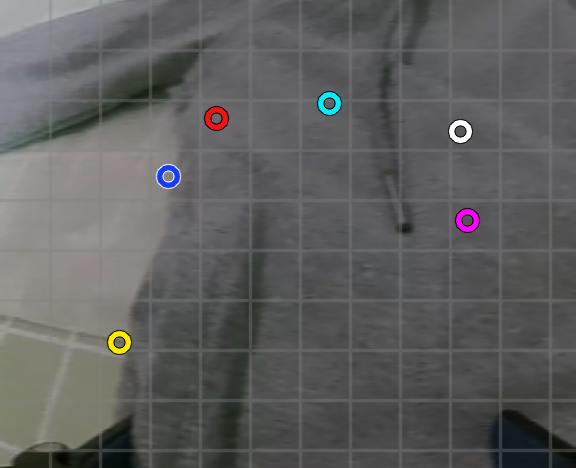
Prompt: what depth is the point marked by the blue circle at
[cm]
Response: 20.9 cm.

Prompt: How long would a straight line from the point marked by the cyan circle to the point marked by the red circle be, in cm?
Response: 4.5 cm.

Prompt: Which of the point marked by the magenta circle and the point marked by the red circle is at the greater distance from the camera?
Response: The point marked by the red circle.

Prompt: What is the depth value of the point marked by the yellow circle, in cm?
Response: 17.5 cm.

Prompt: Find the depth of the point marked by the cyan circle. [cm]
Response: 19.6 cm.

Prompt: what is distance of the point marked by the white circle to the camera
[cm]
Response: 18.0 cm.

